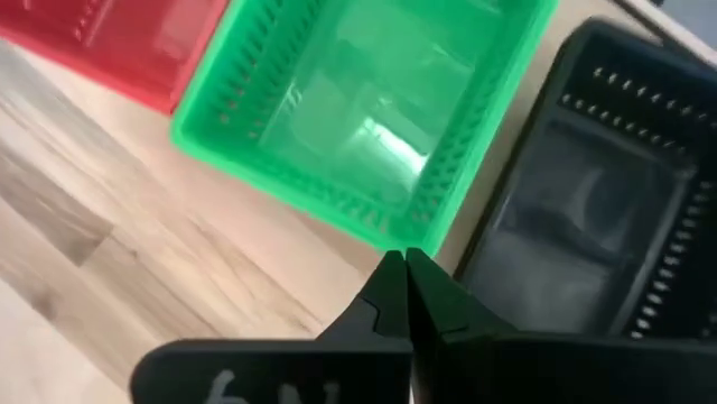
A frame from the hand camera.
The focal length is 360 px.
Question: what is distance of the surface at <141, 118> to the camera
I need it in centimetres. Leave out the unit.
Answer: 26.1

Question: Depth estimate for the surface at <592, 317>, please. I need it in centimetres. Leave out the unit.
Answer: 24.1

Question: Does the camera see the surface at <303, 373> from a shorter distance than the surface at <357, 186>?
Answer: yes

